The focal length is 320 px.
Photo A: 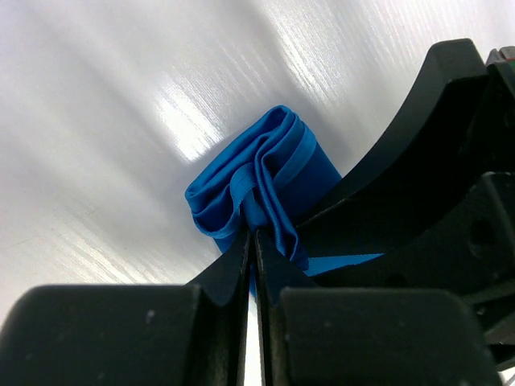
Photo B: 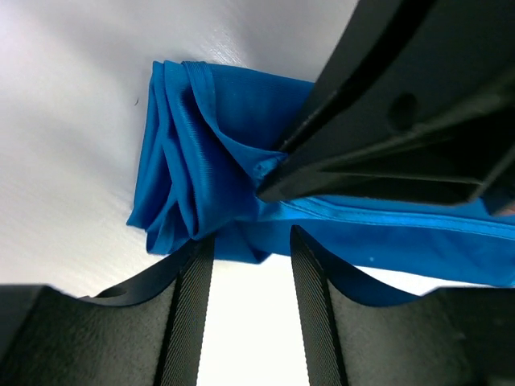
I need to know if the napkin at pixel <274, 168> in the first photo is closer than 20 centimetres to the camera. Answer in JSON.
{"answer": true}

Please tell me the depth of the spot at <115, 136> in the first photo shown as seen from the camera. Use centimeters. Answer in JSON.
{"answer_cm": 13.4}

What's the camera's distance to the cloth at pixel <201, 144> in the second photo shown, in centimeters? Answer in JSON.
{"answer_cm": 12.2}

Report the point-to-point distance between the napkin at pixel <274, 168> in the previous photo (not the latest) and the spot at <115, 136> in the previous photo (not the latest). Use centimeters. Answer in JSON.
{"answer_cm": 7.1}

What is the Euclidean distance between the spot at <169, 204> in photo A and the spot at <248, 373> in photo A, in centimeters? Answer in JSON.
{"answer_cm": 12.3}

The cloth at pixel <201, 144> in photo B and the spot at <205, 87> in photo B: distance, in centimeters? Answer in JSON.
{"answer_cm": 2.3}

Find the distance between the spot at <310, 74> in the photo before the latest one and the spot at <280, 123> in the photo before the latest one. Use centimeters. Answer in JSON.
{"answer_cm": 3.0}

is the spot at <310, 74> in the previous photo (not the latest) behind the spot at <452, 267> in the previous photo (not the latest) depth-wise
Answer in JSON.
{"answer": true}

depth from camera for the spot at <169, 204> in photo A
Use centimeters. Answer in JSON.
{"answer_cm": 15.1}

